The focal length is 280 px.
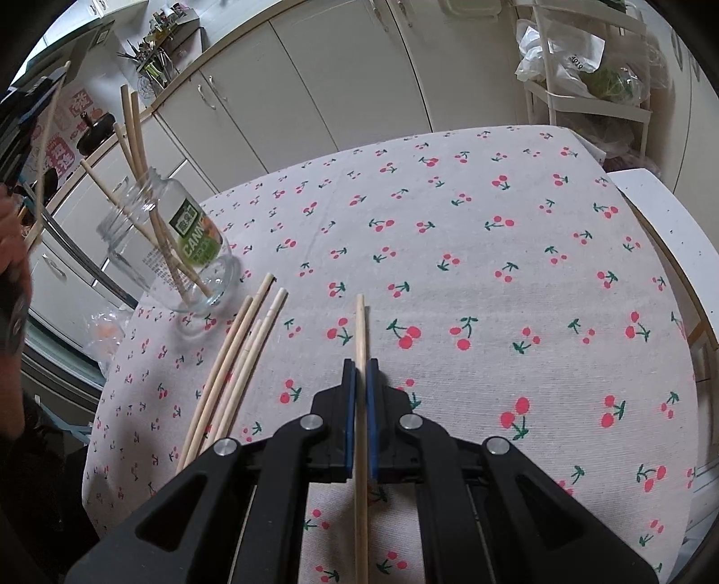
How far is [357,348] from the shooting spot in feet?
0.448

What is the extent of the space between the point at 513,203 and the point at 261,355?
0.621 ft

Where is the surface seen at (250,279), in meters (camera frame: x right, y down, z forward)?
(-0.090, -0.018, 0.211)

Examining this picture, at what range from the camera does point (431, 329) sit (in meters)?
0.132

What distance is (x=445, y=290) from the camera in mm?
141

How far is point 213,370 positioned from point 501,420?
0.174 meters

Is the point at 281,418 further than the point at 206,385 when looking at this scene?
No

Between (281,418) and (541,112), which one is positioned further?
(541,112)

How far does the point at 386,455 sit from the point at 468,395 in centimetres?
5.6

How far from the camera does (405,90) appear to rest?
0.705 meters

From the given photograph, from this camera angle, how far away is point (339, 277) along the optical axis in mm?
174

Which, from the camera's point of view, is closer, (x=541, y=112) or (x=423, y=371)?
(x=423, y=371)

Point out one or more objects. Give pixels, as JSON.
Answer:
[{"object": "glass jar", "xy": [179, 251]}, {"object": "bench", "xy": [663, 217]}]

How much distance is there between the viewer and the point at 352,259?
178mm

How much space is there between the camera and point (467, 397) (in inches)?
4.24

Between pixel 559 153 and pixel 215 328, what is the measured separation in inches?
12.26

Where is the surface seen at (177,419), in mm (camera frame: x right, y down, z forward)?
(-137, 88, 158)

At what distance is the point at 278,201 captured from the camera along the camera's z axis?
263mm
